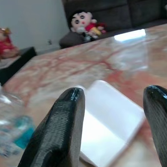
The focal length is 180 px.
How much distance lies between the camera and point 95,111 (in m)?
0.24

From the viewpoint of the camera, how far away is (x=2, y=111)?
0.692 ft

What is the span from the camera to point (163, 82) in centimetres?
33.6

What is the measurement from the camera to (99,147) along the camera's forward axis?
8.36 inches

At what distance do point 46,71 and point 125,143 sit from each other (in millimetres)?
446

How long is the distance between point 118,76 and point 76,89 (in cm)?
33.6

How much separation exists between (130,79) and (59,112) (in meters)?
0.34

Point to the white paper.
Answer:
(107, 127)

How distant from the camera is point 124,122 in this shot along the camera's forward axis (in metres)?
0.23

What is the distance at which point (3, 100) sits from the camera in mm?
210

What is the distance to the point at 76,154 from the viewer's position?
0.234 ft

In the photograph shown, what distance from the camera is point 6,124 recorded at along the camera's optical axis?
0.704ft

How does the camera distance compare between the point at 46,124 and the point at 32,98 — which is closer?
the point at 46,124

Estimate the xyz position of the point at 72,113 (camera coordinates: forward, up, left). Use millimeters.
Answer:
(69, -12, 4)

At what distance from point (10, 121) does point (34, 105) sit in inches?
7.76

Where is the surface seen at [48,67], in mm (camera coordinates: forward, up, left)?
(639, 56, 125)

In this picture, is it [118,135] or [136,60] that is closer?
[118,135]

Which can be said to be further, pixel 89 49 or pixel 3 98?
pixel 89 49
